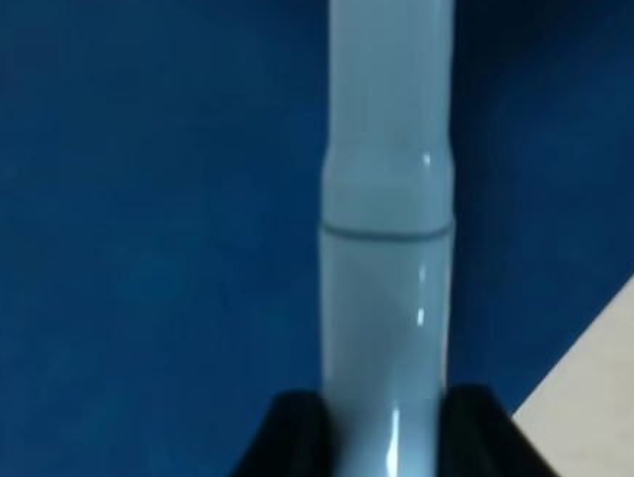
### At what distance from the camera does the spot at x=526, y=350 appear in cm? Return JSON.
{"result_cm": 22.7}

### What is the depth value of the spot at x=155, y=440 in cm? Return JSON.
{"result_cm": 22.3}

### Is the spot at x=604, y=235 out past 17cm from the camera? Return JSON.
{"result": true}

### Please tell me the depth of the spot at x=229, y=268 as seen from the camera. Measure in cm. Return JSON.
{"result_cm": 19.9}

### How far into the scene is the spot at x=191, y=68, counting from the camera in cm? Return JSON.
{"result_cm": 17.6}

### Find the depth of the spot at x=601, y=64. Measure in cm. Return JSON.
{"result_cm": 18.9}

### What is the distance between the camera and the spot at x=175, y=442 in cm? Return JSON.
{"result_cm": 22.5}

